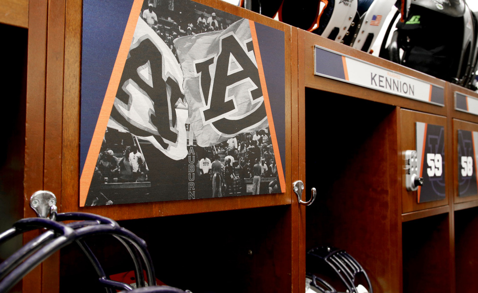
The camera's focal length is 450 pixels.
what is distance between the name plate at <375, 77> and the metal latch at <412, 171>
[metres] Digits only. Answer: 0.39
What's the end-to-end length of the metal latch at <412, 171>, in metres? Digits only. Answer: 0.15
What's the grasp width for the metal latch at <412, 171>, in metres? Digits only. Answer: 0.05
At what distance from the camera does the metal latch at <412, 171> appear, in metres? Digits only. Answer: 1.61
